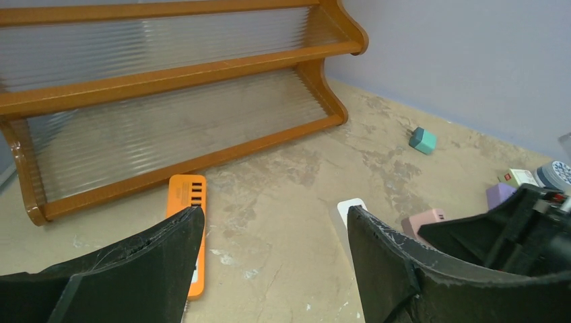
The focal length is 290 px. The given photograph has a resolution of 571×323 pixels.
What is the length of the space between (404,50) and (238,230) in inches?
18.77

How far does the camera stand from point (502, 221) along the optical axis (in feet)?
0.82

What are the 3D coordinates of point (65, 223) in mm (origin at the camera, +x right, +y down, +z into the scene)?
(-278, 74, 355)

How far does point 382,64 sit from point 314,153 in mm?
264

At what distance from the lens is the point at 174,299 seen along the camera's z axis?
0.11 meters

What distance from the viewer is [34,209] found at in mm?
321

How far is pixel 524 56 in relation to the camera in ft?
1.80

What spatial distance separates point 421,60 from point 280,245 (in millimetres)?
473

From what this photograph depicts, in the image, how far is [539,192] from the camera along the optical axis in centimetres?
23.0

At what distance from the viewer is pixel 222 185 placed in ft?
1.44

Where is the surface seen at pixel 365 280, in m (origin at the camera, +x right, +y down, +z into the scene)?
(0.030, 0.046, 0.114)

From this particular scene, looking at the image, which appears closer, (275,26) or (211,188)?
(211,188)

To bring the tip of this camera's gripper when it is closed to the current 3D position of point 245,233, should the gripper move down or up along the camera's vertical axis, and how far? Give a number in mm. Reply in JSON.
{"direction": "down", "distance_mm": 73}

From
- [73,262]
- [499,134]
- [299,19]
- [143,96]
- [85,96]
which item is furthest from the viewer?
[499,134]

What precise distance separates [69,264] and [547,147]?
0.94 m

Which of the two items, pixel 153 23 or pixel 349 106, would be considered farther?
pixel 349 106

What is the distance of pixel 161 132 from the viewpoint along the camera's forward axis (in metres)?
0.46

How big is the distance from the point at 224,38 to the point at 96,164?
0.27 m

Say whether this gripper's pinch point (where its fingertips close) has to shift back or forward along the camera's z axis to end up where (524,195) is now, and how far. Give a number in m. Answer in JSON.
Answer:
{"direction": "forward", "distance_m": 0.088}

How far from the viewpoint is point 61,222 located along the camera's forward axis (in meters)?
0.35

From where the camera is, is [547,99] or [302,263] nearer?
[302,263]

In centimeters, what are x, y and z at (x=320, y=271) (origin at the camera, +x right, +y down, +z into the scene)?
(4.3, 15.1, 40.8)

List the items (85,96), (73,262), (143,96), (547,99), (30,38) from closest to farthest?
(73,262)
(85,96)
(30,38)
(143,96)
(547,99)

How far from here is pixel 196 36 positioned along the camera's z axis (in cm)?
43.9

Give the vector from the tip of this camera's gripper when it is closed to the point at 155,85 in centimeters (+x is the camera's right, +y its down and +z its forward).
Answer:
(-14.2, -11.2, 17.1)

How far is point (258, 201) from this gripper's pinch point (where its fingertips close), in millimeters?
297

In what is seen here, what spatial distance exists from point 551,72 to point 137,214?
30.79 inches
